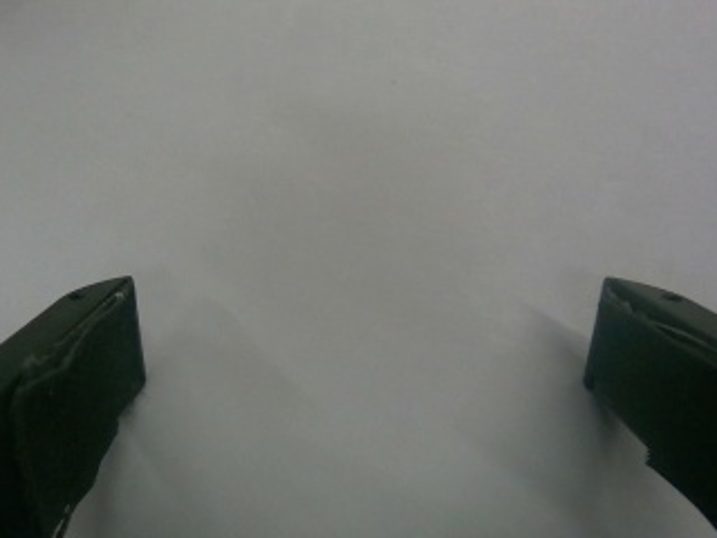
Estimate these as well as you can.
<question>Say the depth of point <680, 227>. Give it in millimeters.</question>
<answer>Around 123 millimeters.</answer>
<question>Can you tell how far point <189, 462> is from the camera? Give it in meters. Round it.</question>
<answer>Around 0.09 meters.</answer>
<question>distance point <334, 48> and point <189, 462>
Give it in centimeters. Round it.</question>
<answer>Around 12 centimeters.</answer>
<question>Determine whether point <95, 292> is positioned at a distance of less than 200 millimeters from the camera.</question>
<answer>Yes.</answer>
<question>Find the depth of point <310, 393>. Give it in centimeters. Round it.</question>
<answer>Around 10 centimeters.</answer>
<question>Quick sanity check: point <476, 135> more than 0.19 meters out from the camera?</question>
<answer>No.</answer>
